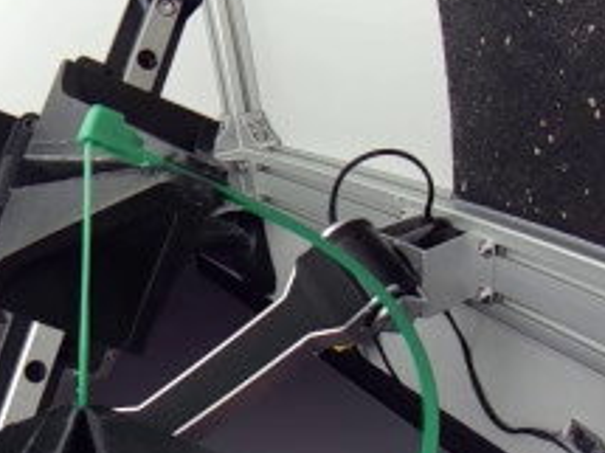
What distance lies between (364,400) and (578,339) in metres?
1.654

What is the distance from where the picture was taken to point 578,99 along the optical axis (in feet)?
1.357

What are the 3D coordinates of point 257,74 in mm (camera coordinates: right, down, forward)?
(-51, -192, 800)

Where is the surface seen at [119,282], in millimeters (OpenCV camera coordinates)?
(-47, 15, 161)

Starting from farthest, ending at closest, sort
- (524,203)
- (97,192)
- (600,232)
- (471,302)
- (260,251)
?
(260,251)
(471,302)
(524,203)
(600,232)
(97,192)

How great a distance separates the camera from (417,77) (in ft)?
1.852

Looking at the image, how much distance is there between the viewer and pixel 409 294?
1.519 ft

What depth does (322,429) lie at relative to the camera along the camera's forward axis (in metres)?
1.908

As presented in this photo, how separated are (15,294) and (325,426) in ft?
6.136

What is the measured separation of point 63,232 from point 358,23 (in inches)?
20.82

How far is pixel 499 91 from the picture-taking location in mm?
473

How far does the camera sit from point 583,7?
1.257ft

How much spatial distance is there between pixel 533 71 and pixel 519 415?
29.7 cm

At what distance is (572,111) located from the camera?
42.0 cm

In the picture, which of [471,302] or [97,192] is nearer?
[97,192]

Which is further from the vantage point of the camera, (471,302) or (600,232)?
(471,302)

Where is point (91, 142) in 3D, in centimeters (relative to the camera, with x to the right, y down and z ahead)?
(-3.4, -1.4, 10.1)

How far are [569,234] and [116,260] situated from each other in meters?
0.388

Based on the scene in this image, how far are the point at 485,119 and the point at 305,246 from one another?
360 millimetres

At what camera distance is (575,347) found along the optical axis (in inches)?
17.37

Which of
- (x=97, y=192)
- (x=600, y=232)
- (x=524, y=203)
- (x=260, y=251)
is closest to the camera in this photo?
(x=97, y=192)

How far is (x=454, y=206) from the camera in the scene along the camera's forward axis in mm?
532
